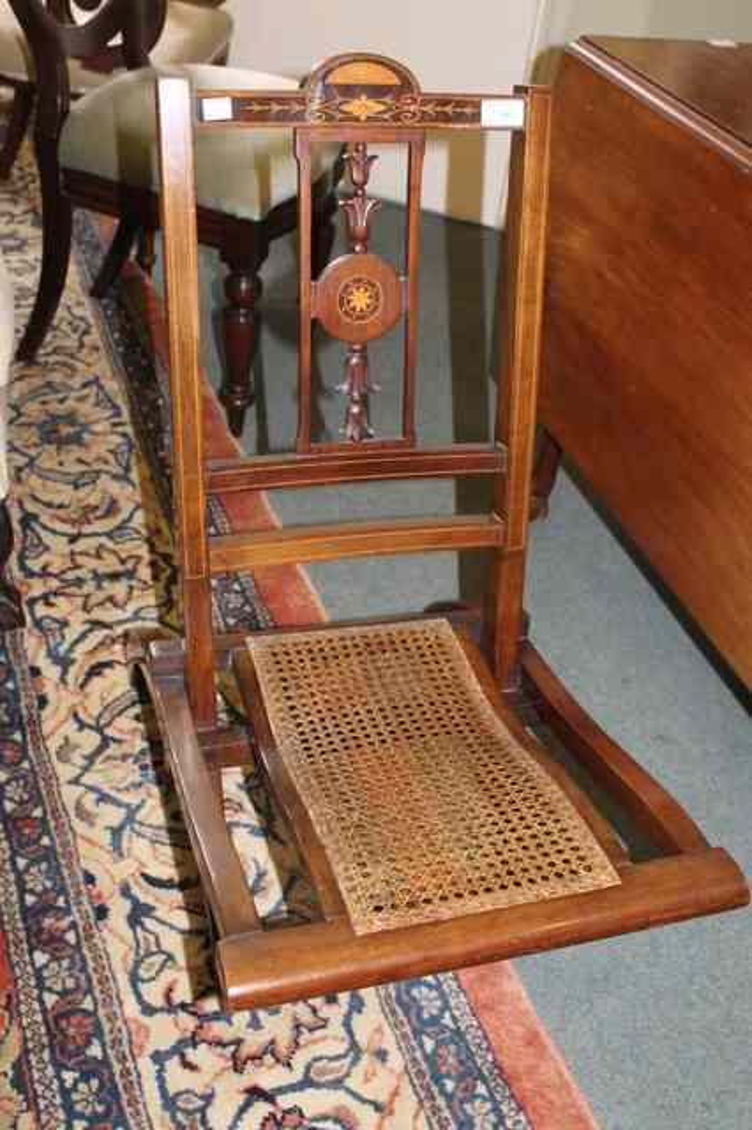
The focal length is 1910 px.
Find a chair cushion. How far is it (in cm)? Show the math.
Position in the image: (219, 154)
Opposite edges: (67, 119), (322, 168)
Size in pixels = √((322 - 67)² + (168 - 119)²) = 260 px
Physical size ≈ 46.0 cm
Distance = focal length · physical size / size in pixels = 1910 · 46.0 / 260 = 337.9 cm
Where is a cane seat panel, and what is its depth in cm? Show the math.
Position in the image: (417, 775)
Opposite edges: (272, 634), (541, 899)
Size in pixels = √((541 - 272)² + (899 - 634)²) = 378 px
Physical size ≈ 42.0 cm
Distance = focal length · physical size / size in pixels = 1910 · 42.0 / 378 = 212.2 cm
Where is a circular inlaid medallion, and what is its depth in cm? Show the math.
Position in the image: (359, 297)
Opposite edges: (329, 332), (387, 263)
Size in pixels = √((387 - 329)² + (332 - 263)²) = 90 px
Physical size ≈ 10.0 cm
Distance = focal length · physical size / size in pixels = 1910 · 10.0 / 90 = 212.2 cm
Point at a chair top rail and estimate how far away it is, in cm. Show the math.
Position in the image: (362, 103)
Opposite edges: (196, 99), (525, 103)
Size in pixels = √((525 - 196)² + (103 - 99)²) = 329 px
Physical size ≈ 35.0 cm
Distance = focal length · physical size / size in pixels = 1910 · 35.0 / 329 = 203.2 cm
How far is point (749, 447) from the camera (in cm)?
252.3
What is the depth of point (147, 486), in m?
3.408
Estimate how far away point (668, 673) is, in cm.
302.2
